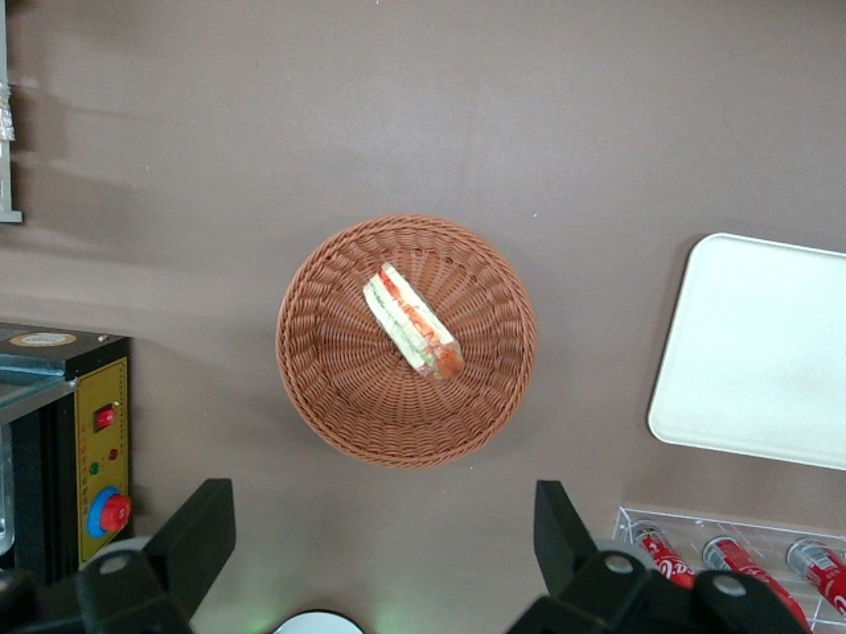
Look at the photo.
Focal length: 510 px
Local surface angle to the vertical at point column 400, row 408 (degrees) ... 88
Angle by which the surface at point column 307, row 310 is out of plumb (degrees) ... 32
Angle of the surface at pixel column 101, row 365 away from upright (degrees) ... 2
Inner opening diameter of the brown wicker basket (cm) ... 27.3
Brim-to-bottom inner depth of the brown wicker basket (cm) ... 4.5
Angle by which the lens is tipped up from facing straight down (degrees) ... 11
